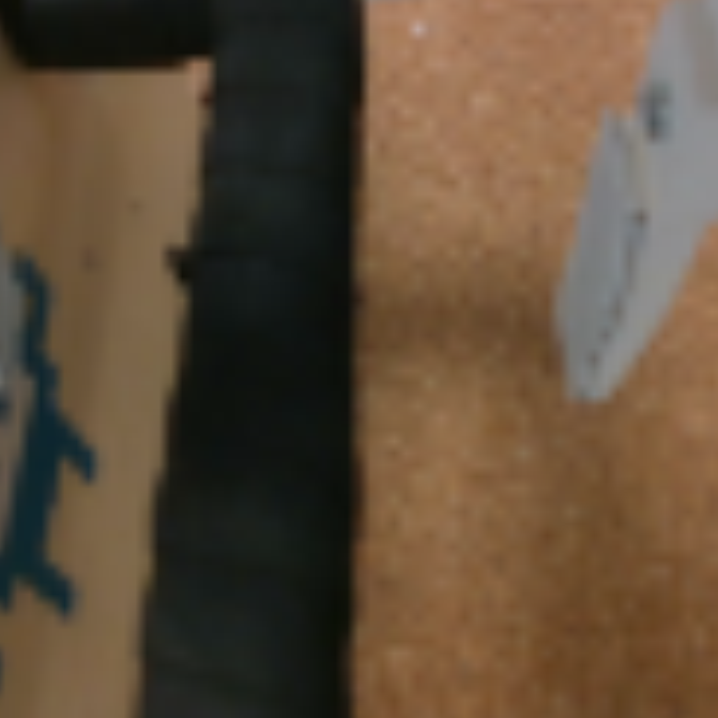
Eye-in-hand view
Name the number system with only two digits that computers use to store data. Binary
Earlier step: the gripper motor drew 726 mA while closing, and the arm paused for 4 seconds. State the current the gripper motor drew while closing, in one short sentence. The gripper motor drew 726 mA while closing.
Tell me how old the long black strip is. Can't tell from the photo.
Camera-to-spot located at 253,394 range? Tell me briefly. It's 175 millimeters away.
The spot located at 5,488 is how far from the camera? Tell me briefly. The spot located at 5,488 sits about 232 millimeters away.
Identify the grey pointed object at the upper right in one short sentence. It looks like a finger of the gripper.
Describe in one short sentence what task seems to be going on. A gripper seems to be working over a tabletop, but the exact task isn't clear from this photo.
